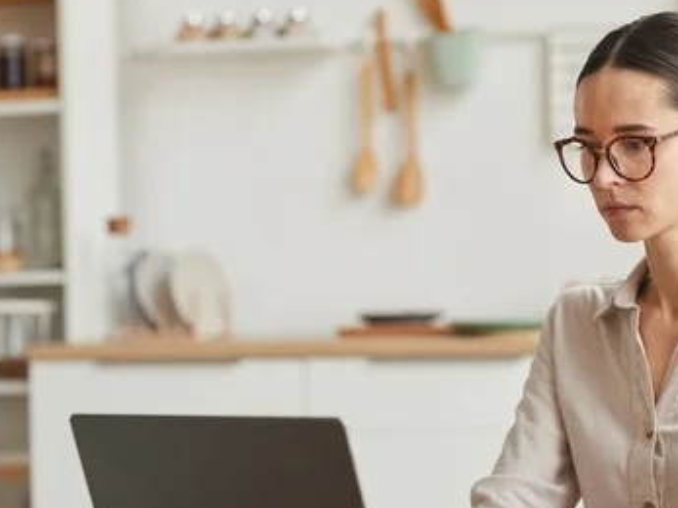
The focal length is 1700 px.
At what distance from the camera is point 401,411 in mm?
3989

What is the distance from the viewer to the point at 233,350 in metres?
4.04

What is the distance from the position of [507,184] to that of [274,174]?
0.63 m

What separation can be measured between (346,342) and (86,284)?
763 millimetres

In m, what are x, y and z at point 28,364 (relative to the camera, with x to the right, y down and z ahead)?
(-0.79, 0.28, 4.37)

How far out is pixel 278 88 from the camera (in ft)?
15.3

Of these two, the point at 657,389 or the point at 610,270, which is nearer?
the point at 657,389

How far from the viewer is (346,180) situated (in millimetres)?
4609

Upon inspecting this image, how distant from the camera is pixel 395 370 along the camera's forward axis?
399cm

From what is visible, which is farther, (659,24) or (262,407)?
(262,407)

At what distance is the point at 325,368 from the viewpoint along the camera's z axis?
4.02 metres

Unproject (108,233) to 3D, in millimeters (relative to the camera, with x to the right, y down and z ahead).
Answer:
(-613, -54, 4546)

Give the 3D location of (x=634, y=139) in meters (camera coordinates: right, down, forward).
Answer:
(0.34, -0.13, 1.98)

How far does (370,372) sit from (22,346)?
3.42 feet

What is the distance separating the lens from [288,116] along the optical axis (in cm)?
464

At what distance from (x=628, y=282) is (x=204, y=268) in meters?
2.44

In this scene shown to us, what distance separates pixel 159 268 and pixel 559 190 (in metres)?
1.08

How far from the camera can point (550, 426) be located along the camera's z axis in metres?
2.20

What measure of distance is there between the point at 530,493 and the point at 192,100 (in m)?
2.74

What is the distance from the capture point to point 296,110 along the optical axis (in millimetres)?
4641

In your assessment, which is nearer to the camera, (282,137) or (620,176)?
(620,176)
